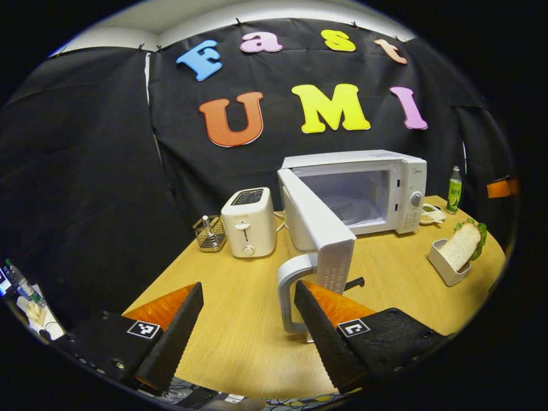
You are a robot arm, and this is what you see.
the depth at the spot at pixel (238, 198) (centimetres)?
Looks like 51.3 cm.
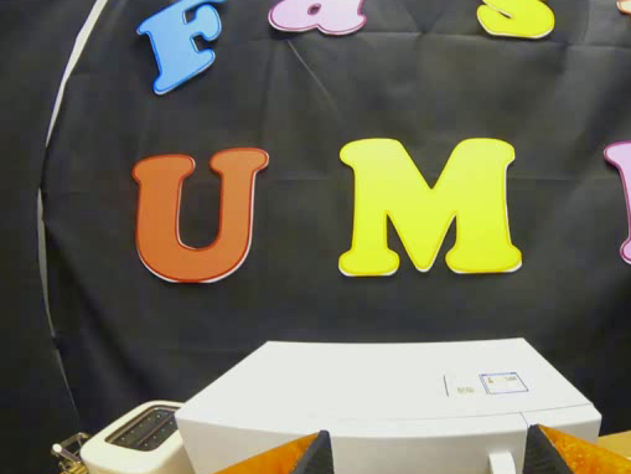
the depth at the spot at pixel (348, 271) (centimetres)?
Looks like 69.8 cm.
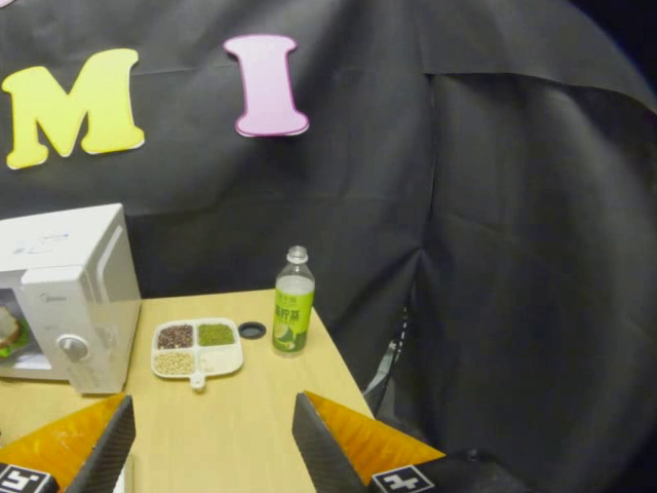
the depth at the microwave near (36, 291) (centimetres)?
Looks like 25.4 cm.
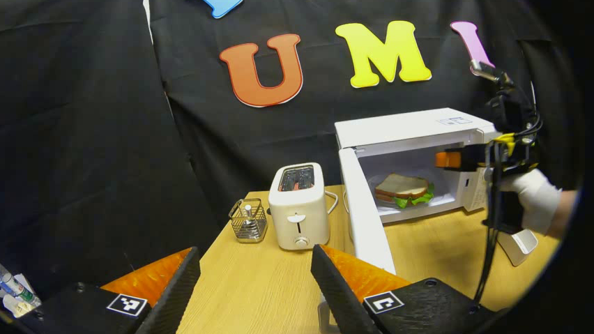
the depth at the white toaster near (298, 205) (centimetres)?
Looks like 41.9 cm.
